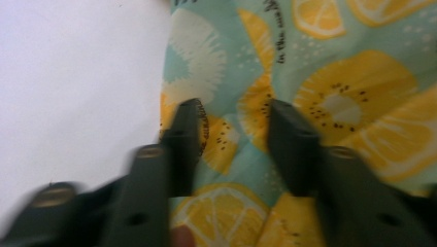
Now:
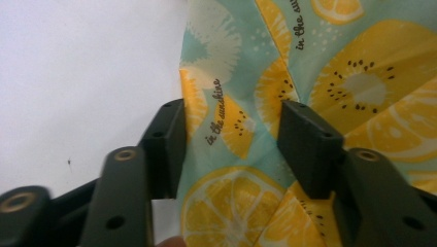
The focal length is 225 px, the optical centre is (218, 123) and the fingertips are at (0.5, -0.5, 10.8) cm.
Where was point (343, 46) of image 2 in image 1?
[324, 63]
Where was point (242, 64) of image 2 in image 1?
[226, 82]
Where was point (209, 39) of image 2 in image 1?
[192, 56]
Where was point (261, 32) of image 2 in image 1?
[246, 49]
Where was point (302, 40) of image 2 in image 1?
[282, 54]
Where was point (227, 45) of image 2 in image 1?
[211, 63]
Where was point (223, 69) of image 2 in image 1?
[205, 89]
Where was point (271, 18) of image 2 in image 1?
[257, 35]
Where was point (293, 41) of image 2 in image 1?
[275, 56]
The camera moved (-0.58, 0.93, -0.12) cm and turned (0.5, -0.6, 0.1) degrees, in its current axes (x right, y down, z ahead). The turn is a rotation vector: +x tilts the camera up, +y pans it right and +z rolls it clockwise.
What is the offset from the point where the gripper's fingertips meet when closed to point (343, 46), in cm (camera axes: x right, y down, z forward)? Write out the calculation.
Same point in image 1: (324, 63)
Lens distortion: small
Without the rotation = (324, 63) rotated by (-0.5, 0.6, -0.1) degrees = (327, 65)
Shift in y = 65 − 46 = 19 px
Pixels from centre = 65 − 123 = -58 px
Depth = (focal length × move down − pixels from centre × move ahead) ÷ shift = (225 × 0.93 − (-58) × (-0.12)) ÷ 19 = (209.25 − 6.96) ÷ 19 = 202.29 ÷ 19 = 10.6 cm
Right of the camera = (x − centre x) × depth ÷ focal length = (343 − 218) × 10.6 ÷ 225 = 5.9 cm
Down from the camera = (y − centre y) × depth ÷ focal length = (46 − 123) × 10.6 ÷ 225 = -3.6 cm
From the fingertips = (right, down, depth) − fingertips = (5.9, -3.6, 10.6) − (0.5, -0.5, 10.8) = (5.4, -3.1, -0.2) cm
Between the fingers? no
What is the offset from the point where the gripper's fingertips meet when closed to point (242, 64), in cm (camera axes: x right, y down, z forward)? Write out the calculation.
Same point in image 1: (226, 82)
Lens distortion: small
Without the rotation = (226, 82) rotated by (-0.5, 0.6, -0.1) degrees = (228, 84)
Shift in y = 84 − 64 = 20 px
Pixels from centre = 84 − 123 = -39 px
Depth = (focal length × move down − pixels from centre × move ahead) ÷ shift = (225 × 0.93 − (-39) × (-0.12)) ÷ 20 = (209.25 − 4.68) ÷ 20 = 204.57 ÷ 20 = 10.2 cm
Right of the camera = (x − centre x) × depth ÷ focal length = (242 − 218) × 10.2 ÷ 225 = 1.1 cm
Down from the camera = (y − centre y) × depth ÷ focal length = (64 − 123) × 10.2 ÷ 225 = -2.7 cm
From the fingertips = (right, down, depth) − fingertips = (1.1, -2.7, 10.2) − (0.5, -0.5, 10.8) = (0.6, -2.2, -0.6) cm
Between the fingers? no
